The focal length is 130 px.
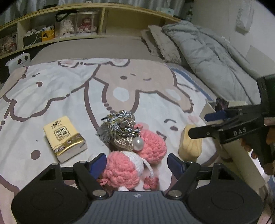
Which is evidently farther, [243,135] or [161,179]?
[161,179]

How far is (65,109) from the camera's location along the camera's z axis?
0.827ft

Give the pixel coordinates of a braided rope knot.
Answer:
(120,126)

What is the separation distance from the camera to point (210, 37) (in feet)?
2.222

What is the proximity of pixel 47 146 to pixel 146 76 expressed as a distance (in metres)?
0.378

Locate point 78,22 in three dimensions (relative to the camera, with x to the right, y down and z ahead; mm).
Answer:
(-481, -838, 707)

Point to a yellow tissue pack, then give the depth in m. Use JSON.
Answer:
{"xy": [64, 138], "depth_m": 0.177}

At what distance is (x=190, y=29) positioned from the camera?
618mm

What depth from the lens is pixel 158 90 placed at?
0.384 metres

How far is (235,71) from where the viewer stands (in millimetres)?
499

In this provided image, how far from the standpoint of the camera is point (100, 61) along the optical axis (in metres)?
0.454

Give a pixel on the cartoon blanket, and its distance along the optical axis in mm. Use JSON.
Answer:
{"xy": [60, 89], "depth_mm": 296}

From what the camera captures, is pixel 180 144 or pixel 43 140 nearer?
pixel 43 140

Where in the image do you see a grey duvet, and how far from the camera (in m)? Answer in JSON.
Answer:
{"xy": [206, 56], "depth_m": 0.577}

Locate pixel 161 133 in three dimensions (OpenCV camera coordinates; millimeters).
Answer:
(52, 16, 265)

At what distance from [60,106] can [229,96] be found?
64.8cm

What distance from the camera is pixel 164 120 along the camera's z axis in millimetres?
298

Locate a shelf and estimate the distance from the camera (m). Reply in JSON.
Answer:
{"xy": [56, 29], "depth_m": 0.656}

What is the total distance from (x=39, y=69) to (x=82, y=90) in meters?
0.252

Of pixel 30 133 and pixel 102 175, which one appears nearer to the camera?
pixel 102 175

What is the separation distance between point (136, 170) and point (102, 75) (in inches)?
13.26

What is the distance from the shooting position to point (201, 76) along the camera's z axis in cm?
59.3
